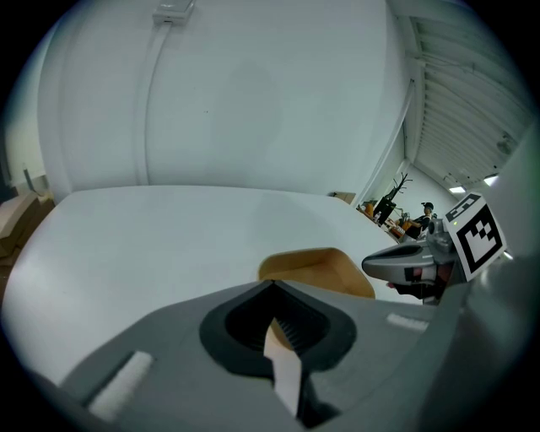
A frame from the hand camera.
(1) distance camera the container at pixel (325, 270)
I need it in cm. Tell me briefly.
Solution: The container at pixel (325, 270) sits 21.2 centimetres from the camera.
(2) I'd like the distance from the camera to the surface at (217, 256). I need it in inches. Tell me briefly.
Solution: Along the camera's viewing axis, the surface at (217, 256) is 7.6 inches out.
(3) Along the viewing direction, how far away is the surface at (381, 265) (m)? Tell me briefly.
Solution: The distance from the camera to the surface at (381, 265) is 0.134 metres.
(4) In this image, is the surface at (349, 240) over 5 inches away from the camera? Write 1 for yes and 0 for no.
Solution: 1
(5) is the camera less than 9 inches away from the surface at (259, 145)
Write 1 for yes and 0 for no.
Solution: 0
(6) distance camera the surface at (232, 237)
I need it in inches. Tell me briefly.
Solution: In camera coordinates, the surface at (232, 237) has a depth of 9.3 inches.
